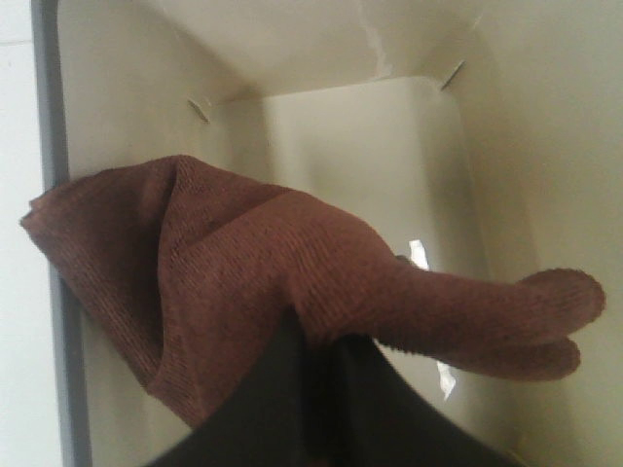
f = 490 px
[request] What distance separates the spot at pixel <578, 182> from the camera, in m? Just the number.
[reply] 0.252
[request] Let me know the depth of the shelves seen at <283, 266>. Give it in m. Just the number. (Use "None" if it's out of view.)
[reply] None
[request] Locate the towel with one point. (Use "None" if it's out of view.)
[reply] <244, 264>
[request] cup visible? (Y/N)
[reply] N
